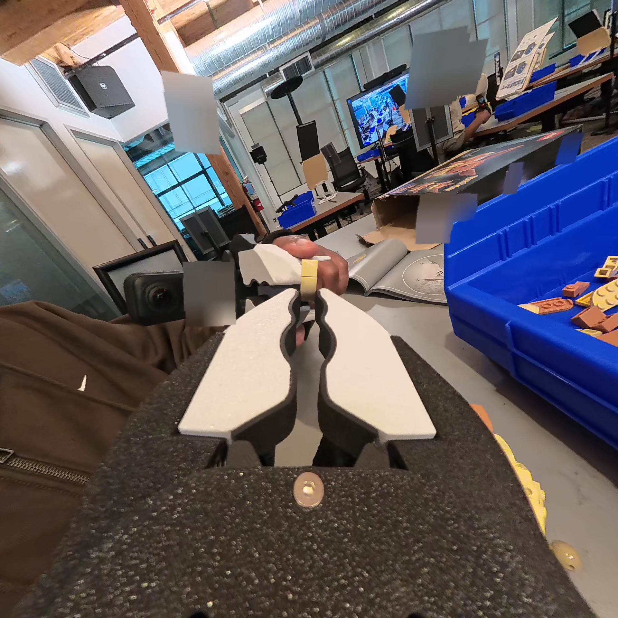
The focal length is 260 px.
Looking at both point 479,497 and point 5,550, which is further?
point 5,550

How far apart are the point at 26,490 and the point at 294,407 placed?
28.4 cm

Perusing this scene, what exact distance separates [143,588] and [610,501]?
219 millimetres

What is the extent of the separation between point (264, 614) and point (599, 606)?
17.9 cm

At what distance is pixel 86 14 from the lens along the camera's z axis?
2.237 meters

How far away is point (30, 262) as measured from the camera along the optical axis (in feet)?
6.203

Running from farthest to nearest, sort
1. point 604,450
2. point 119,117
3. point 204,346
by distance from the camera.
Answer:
point 119,117, point 604,450, point 204,346

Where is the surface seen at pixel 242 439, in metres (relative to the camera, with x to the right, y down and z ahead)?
(-0.016, 0.032, 0.064)

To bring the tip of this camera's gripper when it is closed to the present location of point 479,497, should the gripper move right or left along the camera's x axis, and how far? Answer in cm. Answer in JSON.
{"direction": "right", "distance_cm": 3.5}

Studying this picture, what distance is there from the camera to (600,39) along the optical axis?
2.923 metres

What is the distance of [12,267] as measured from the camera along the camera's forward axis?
1.774m

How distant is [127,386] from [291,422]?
34.3cm

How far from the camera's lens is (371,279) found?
1.397 feet

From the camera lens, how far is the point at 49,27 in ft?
7.136

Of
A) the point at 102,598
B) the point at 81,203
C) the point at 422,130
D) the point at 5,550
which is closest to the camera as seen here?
the point at 102,598

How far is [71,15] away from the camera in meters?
2.190

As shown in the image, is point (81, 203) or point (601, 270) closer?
point (601, 270)

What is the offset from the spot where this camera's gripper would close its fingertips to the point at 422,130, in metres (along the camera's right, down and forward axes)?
(0.768, -1.201, 1.610)

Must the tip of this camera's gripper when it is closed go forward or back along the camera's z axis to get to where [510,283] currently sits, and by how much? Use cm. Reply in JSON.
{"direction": "forward", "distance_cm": 8.1}

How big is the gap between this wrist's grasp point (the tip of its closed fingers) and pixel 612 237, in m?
0.283

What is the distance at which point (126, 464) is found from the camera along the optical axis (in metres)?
0.056

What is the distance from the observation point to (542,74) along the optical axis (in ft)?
11.176

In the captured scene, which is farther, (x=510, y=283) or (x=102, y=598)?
(x=510, y=283)

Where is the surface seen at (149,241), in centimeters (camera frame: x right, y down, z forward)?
(-196.1, -83.3, 318.9)

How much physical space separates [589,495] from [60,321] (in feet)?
1.697

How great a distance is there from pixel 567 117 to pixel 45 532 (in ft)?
18.953

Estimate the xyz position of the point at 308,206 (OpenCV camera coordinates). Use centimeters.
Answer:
(-0.1, -75.7, 190.7)
